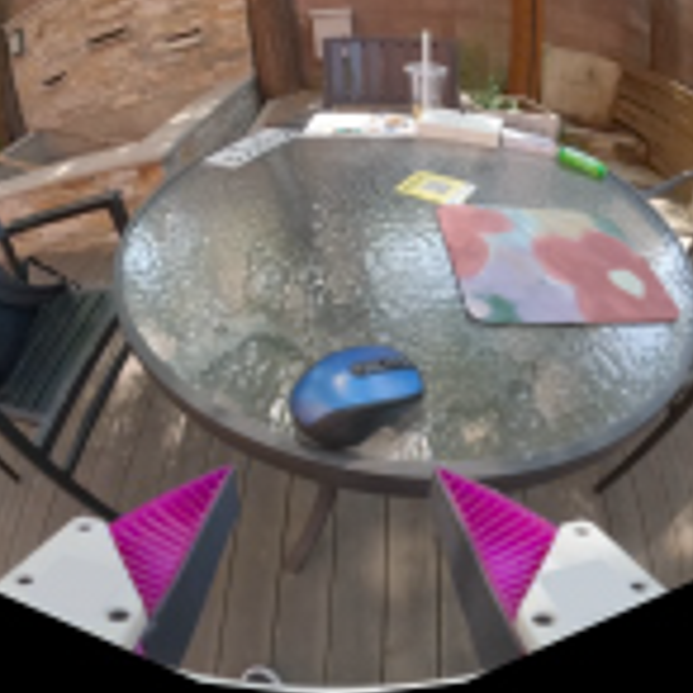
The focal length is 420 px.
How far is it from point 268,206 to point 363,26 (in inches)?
127.00

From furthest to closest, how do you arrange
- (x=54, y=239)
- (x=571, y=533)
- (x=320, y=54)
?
(x=320, y=54) → (x=54, y=239) → (x=571, y=533)

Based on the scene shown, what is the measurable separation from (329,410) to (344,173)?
1.380 ft

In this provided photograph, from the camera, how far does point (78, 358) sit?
727 millimetres

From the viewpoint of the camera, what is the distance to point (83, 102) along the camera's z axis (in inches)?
109.17

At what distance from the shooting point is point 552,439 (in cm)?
26.1

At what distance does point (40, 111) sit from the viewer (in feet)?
9.051

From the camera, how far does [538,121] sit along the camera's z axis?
1.584m

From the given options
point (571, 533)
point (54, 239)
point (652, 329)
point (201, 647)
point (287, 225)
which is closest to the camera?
point (571, 533)

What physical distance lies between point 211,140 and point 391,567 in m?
2.211

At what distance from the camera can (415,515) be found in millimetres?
927

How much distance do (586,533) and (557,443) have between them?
0.599 ft

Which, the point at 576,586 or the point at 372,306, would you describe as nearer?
the point at 576,586

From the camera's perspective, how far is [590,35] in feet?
7.754

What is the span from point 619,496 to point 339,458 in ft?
3.412

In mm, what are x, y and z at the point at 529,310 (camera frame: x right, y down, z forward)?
(164, -30, 347)

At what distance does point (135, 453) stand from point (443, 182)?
105.5 cm

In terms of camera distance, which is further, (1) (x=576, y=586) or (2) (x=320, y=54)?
(2) (x=320, y=54)

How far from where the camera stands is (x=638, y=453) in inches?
29.95

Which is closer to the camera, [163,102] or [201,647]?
[201,647]

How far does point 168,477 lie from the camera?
1.010 meters

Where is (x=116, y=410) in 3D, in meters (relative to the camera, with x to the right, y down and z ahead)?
(-0.725, 0.213, 1.164)

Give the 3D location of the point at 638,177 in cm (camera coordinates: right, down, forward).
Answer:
(222.6, -122.2, 234.7)
